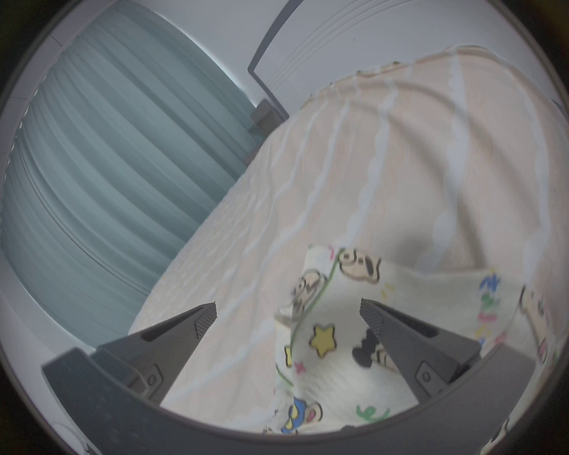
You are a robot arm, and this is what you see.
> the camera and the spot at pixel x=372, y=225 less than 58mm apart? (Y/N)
N
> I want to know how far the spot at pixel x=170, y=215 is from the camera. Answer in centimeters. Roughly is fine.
95
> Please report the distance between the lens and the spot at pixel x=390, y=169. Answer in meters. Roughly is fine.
0.12
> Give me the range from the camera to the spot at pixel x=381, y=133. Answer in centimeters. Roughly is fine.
12
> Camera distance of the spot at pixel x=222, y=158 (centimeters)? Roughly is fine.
104
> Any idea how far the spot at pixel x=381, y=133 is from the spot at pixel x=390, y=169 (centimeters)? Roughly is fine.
4
